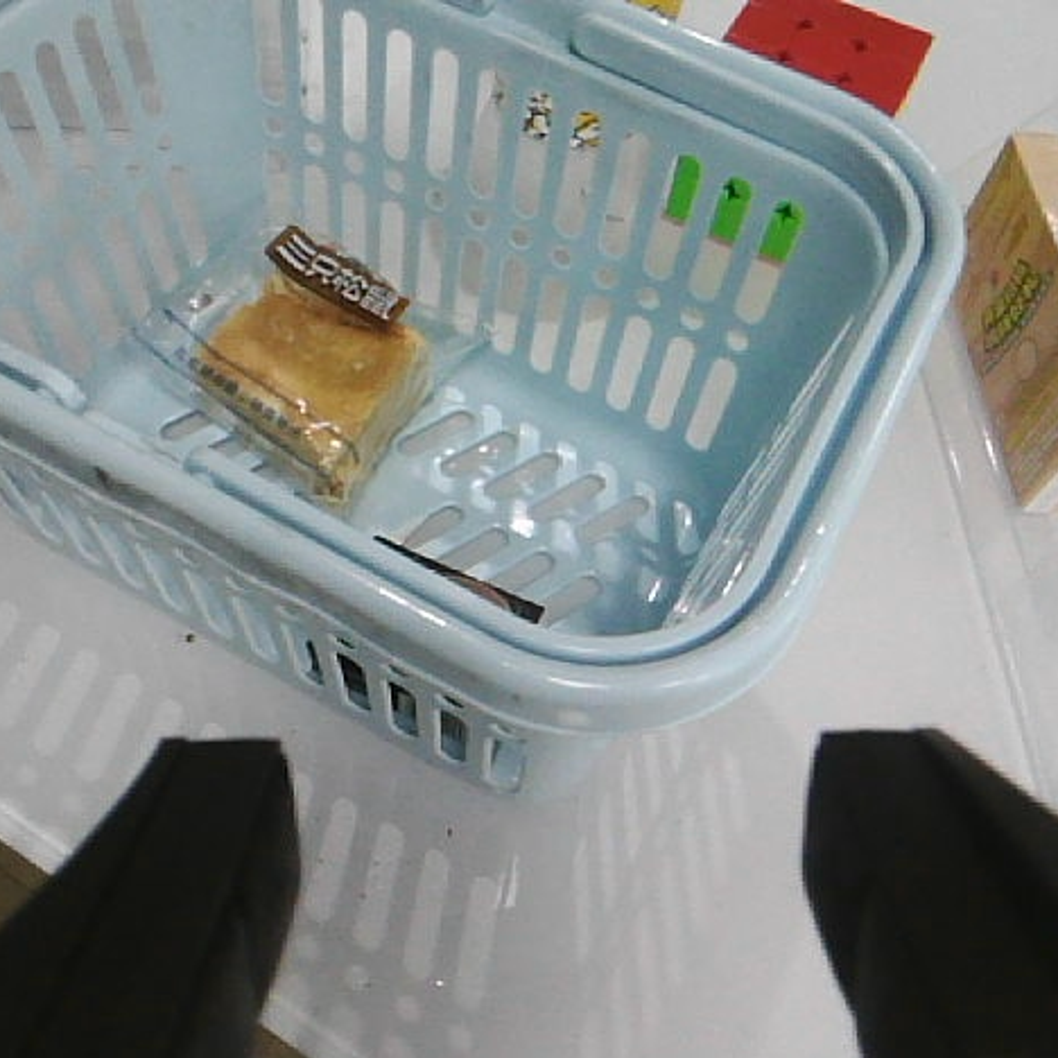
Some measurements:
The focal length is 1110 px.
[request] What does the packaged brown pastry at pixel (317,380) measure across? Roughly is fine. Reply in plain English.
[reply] Measured across, the packaged brown pastry at pixel (317,380) comes to 8 cm.
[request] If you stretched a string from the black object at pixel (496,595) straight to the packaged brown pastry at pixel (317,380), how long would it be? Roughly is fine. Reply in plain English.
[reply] The real-world distance between the black object at pixel (496,595) and the packaged brown pastry at pixel (317,380) is approximately 11 cm.
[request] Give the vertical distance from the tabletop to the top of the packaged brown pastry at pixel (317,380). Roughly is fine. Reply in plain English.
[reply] The top of the packaged brown pastry at pixel (317,380) is 6 cm above the tabletop.
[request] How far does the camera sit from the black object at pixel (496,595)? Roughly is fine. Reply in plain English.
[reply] The estimated depth of the black object at pixel (496,595) from the camera is 42 cm.
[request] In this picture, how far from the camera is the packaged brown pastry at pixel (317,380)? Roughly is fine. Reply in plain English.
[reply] Judging by eye, the packaged brown pastry at pixel (317,380) is 44 cm from the camera.
